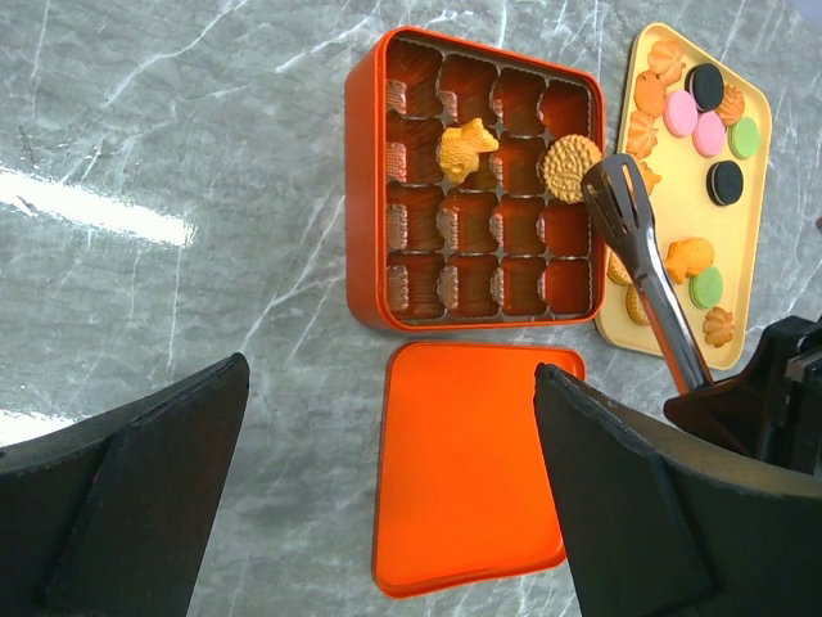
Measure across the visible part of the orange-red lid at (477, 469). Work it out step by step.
Physical size ≈ 18.5 cm
Edge pixels: (469, 581), (487, 345)
Size in the image = sqrt((487 - 469)^2 + (581 - 345)^2) = 237 px
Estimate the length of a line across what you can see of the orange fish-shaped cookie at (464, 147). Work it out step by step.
Physical size ≈ 3.9 cm
Edge pixels: (439, 166), (488, 131)
Size in the image = sqrt((488 - 439)^2 + (166 - 131)^2) = 60 px
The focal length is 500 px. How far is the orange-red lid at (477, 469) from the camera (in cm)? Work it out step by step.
Depth = focal length * physical size / size in the image = 500 * 18.5 / 237 = 39.0 cm
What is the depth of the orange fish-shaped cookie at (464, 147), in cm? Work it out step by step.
Depth = focal length * physical size / size in the image = 500 * 3.9 / 60 = 32.5 cm
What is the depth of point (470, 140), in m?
0.326
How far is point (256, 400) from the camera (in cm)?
32.0
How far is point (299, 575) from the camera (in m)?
0.335
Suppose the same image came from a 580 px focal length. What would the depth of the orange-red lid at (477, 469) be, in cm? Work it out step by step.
Depth = focal length * physical size / size in the image = 580 * 18.5 / 237 = 45.3 cm
